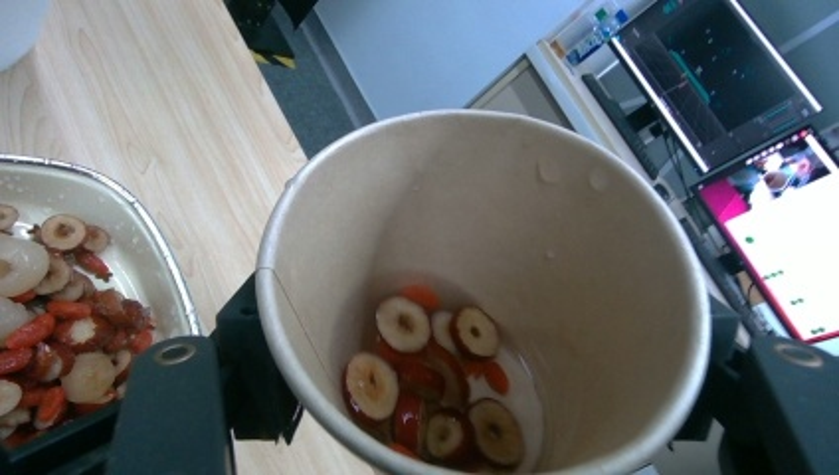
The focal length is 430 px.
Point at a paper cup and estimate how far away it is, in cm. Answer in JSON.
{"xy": [469, 202], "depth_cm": 11.6}
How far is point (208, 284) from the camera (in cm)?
35.5
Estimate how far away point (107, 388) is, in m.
0.172
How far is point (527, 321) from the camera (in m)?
0.127
